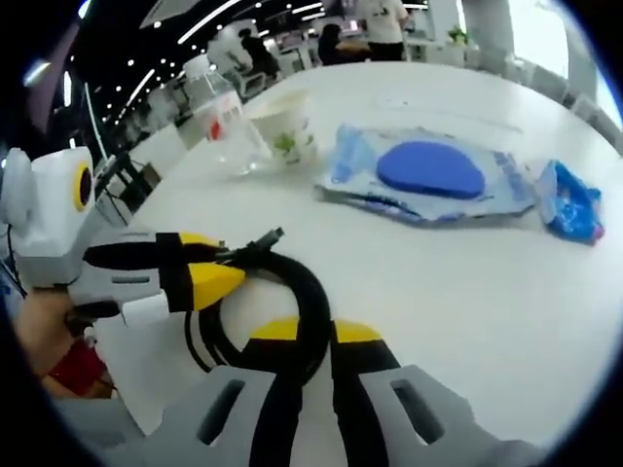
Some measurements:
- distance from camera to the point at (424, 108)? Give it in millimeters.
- Roughly 270 mm.
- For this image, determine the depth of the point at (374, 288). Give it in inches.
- About 5.2 in from the camera.
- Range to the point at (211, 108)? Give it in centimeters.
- It's roughly 18.8 cm from the lens.
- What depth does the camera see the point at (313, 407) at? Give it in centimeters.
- Around 9.3 cm.
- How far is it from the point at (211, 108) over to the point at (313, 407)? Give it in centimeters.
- Roughly 29.4 cm in a straight line.
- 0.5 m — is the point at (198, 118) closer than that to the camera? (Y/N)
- Y
